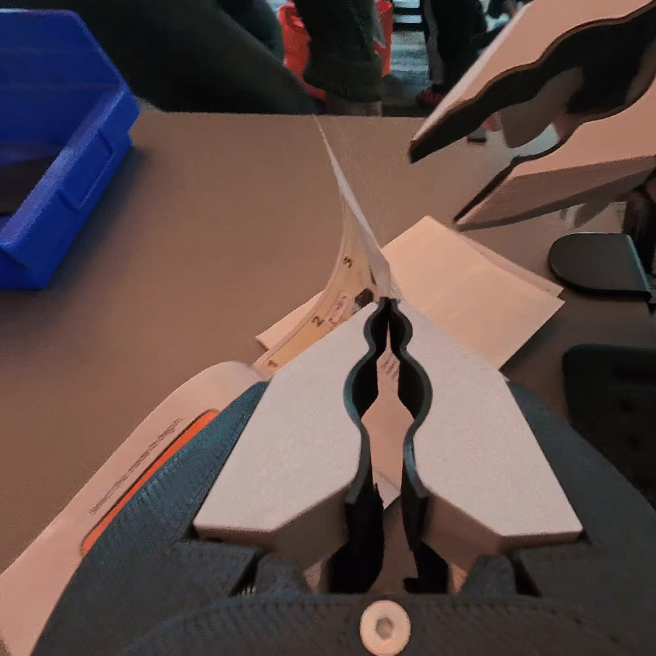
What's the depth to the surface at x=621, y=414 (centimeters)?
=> Somewhere near 20.5 centimeters.
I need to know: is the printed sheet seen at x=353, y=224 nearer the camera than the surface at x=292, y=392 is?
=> no
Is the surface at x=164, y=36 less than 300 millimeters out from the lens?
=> no
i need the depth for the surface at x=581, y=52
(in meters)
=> Its depth is about 0.138 meters.
